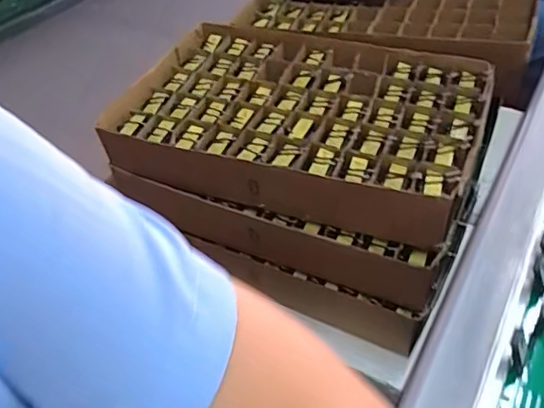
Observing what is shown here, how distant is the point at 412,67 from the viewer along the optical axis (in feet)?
2.13

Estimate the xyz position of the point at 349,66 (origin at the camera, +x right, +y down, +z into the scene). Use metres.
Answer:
(0.098, -0.173, 0.675)

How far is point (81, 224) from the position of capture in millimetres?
183

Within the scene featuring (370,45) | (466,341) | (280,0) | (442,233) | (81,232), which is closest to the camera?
(81,232)

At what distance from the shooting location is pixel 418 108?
597mm

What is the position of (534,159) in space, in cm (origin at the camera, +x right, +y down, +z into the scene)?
(23.8, -4.1, 48.4)

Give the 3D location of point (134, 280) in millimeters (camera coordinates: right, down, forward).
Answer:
(-47, 26, 185)

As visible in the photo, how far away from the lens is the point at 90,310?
0.582 feet

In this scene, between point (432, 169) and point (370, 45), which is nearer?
point (432, 169)

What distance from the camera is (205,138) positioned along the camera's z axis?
58.6 cm

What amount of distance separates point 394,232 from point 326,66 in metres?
0.25

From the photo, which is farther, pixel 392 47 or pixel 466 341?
pixel 392 47

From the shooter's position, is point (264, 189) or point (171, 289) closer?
point (171, 289)

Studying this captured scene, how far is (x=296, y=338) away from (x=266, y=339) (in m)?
0.01

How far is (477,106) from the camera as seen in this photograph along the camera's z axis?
0.58 meters

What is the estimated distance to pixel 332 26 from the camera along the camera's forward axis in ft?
2.44

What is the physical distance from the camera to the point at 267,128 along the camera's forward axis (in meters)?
0.58

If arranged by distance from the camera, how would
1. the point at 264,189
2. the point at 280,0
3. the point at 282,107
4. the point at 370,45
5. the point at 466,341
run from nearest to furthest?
the point at 466,341 < the point at 264,189 < the point at 282,107 < the point at 370,45 < the point at 280,0

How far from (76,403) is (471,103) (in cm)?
52.8

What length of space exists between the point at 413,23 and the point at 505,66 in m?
0.14

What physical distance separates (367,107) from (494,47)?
0.18m

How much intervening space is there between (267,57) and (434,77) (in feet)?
0.70

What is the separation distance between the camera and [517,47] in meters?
0.63
